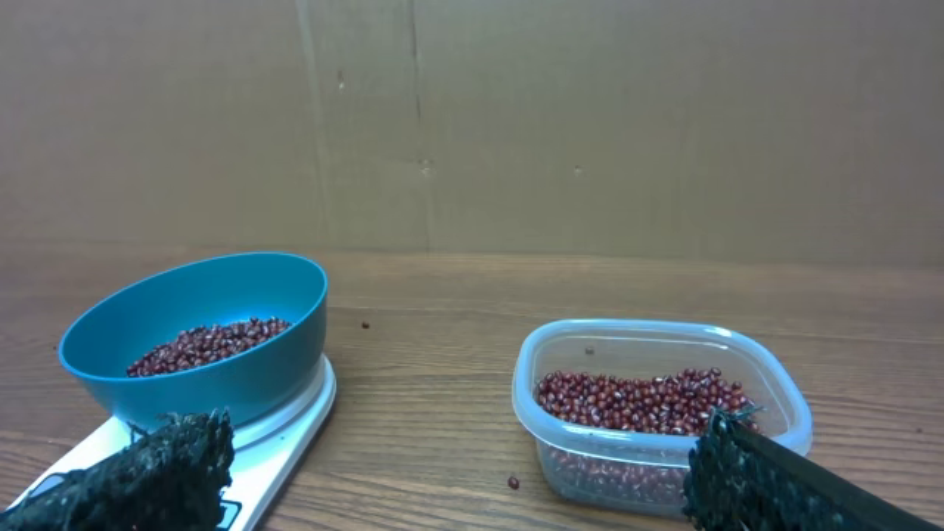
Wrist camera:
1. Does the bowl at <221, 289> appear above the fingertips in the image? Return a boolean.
true
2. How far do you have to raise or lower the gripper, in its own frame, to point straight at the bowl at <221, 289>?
down: 11.7 cm
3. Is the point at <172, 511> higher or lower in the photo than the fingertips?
lower
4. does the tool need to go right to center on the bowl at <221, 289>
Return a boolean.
false
